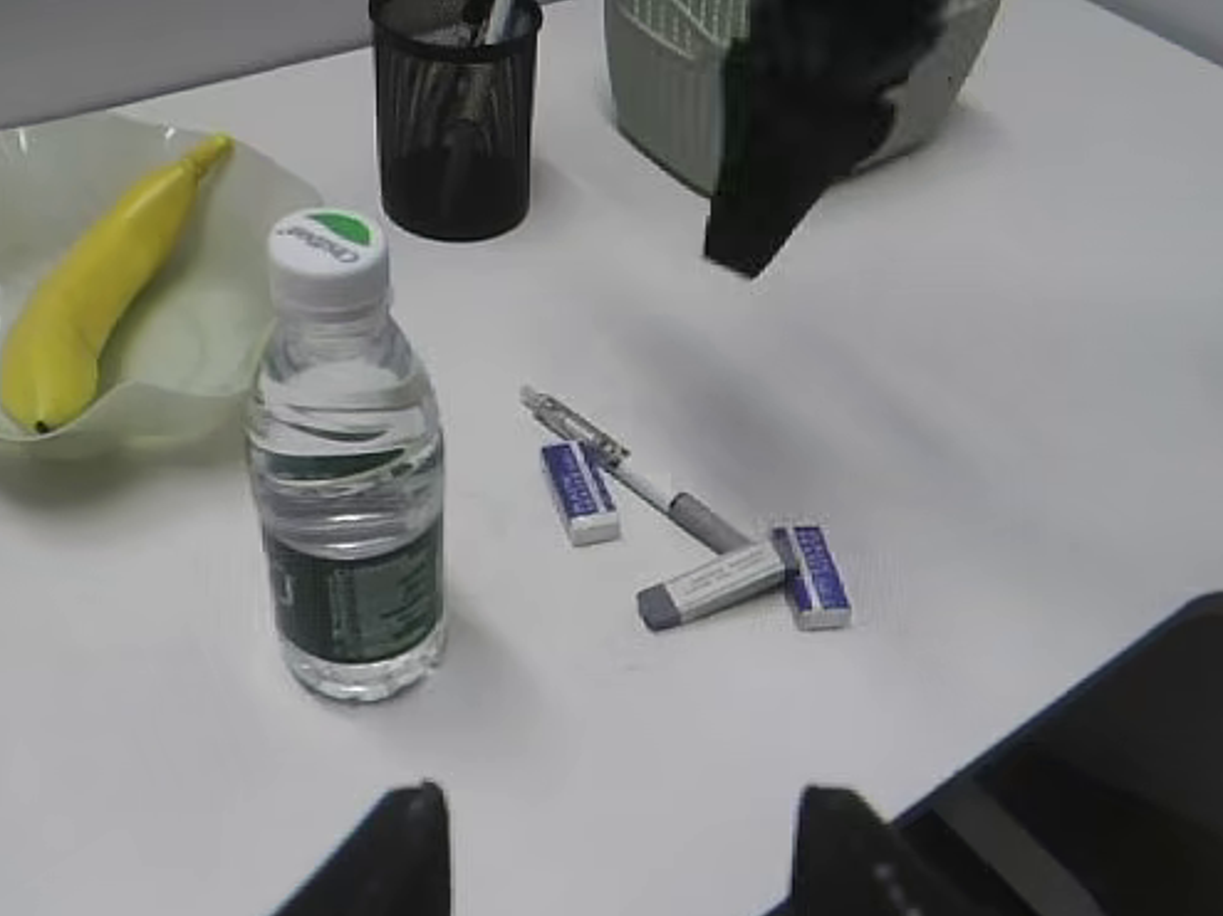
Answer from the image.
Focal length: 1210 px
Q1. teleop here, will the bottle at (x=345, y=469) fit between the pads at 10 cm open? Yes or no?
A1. Yes.

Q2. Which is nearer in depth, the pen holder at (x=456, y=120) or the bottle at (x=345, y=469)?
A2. The bottle.

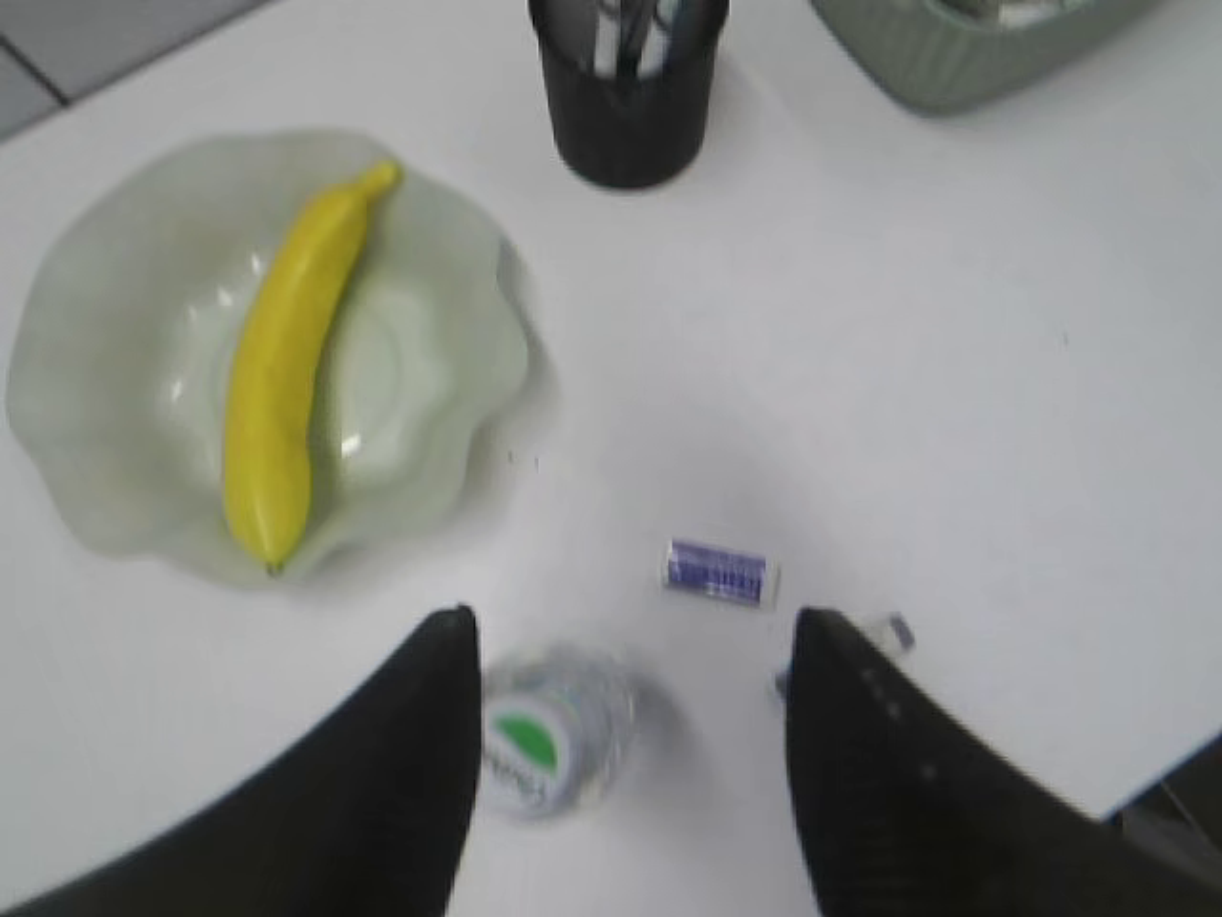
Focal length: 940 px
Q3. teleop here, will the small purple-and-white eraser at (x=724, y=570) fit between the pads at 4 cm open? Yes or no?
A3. Yes.

